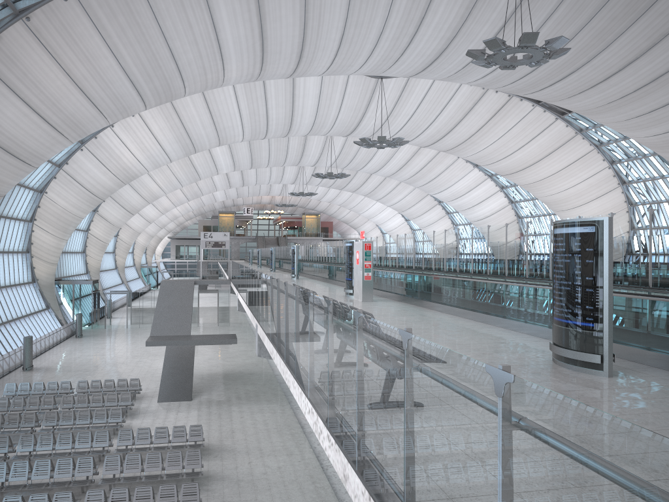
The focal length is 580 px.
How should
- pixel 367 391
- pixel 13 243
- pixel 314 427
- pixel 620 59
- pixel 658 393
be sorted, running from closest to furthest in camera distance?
pixel 367 391 < pixel 314 427 < pixel 658 393 < pixel 620 59 < pixel 13 243

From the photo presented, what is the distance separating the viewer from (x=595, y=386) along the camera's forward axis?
249 inches

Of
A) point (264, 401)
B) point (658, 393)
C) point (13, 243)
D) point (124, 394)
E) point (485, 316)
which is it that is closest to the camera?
point (658, 393)

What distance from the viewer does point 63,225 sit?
43.8m

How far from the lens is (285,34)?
2699 centimetres

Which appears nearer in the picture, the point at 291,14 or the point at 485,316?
the point at 485,316

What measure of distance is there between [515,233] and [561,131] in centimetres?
3674

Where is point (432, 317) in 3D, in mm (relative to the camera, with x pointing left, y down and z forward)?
(-2211, 1505, 13025)

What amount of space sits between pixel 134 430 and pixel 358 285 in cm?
1016

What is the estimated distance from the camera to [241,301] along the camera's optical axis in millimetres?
19460

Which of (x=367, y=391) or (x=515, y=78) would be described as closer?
(x=367, y=391)

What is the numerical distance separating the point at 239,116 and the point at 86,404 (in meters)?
26.9

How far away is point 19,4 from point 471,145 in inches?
1479

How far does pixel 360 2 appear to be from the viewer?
2592 cm

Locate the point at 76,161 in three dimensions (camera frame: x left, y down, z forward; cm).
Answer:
(1808, -630, 4065)

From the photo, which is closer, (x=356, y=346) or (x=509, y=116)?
(x=356, y=346)

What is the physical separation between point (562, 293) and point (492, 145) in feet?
147

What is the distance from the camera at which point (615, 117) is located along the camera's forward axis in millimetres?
36165

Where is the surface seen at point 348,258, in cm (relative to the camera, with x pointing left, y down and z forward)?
(-46, 25, 1915)

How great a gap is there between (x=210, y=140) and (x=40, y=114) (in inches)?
838

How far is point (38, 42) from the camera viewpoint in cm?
2256

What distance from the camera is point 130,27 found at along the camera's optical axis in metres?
23.7

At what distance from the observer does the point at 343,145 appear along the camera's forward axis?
63.1m
